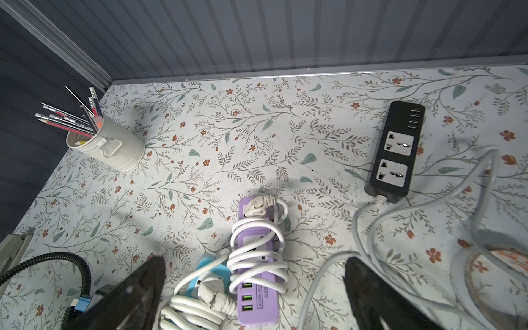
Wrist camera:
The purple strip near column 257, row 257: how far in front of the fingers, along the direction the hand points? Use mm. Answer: 101 mm
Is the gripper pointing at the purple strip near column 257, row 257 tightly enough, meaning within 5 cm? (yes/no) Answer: No
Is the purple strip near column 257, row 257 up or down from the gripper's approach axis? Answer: Down
